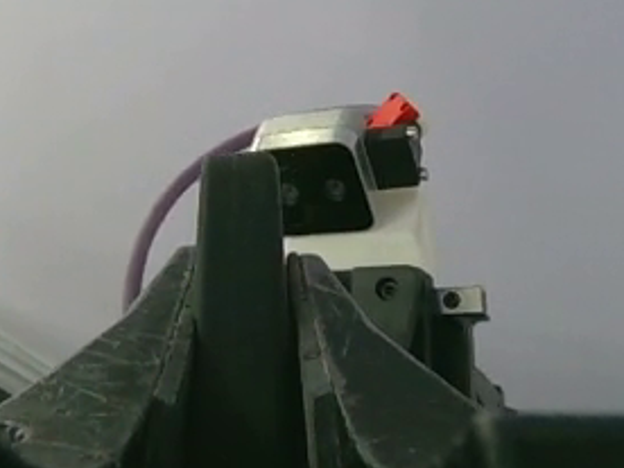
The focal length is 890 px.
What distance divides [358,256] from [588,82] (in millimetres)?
510

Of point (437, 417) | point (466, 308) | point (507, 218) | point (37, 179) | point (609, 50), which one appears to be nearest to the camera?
point (437, 417)

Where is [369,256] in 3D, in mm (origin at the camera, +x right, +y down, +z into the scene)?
(20, 7, 321)

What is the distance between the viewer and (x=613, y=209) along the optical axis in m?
0.79

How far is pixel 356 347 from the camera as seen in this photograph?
100mm

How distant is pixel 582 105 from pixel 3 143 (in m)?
0.55

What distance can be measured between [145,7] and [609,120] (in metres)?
0.42

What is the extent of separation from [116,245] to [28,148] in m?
0.13

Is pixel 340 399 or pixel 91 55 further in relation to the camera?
pixel 91 55

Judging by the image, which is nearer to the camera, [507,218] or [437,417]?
[437,417]

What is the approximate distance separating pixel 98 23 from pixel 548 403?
0.55 m

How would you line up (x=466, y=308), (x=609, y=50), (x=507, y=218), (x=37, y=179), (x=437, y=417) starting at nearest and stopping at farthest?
(x=437, y=417)
(x=466, y=308)
(x=609, y=50)
(x=507, y=218)
(x=37, y=179)

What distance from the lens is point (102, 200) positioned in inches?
33.91

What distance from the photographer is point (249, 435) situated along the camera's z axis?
0.10 metres

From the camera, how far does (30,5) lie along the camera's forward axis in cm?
81.7

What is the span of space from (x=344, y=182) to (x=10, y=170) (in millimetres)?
634

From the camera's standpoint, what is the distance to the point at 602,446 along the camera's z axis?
0.04 m

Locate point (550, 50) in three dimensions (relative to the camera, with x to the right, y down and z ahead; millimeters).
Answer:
(203, -157, 759)

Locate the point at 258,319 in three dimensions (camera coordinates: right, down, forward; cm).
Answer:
(-0.7, 1.1, 11.6)

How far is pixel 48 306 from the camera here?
903 mm

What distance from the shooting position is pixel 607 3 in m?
0.74

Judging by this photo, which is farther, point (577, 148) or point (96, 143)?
point (96, 143)

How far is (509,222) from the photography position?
807 mm
